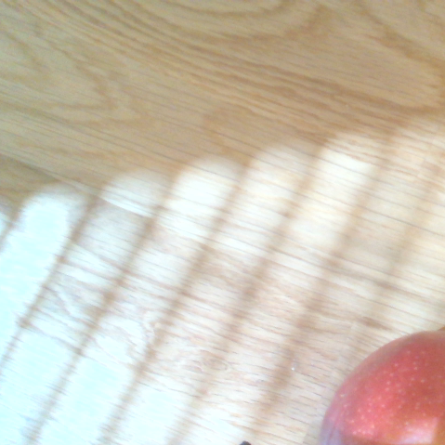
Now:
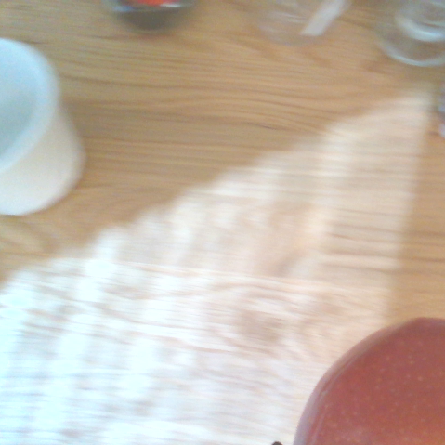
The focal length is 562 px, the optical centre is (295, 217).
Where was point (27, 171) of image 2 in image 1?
out of view
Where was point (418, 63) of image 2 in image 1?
out of view
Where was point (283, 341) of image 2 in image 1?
out of view
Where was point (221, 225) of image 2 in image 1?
out of view
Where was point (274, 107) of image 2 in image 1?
out of view
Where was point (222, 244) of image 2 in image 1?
out of view
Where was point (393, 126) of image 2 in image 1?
out of view
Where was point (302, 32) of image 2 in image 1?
out of view
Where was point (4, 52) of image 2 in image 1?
out of view
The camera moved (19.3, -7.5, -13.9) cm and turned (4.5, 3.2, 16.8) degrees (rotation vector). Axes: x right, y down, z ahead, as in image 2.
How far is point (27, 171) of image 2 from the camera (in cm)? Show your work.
In image 1: out of view, so can't triangulate
Depth ≈ 31.6 cm
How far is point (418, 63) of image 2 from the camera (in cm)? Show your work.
In image 1: out of view, so can't triangulate
Depth ≈ 39.0 cm
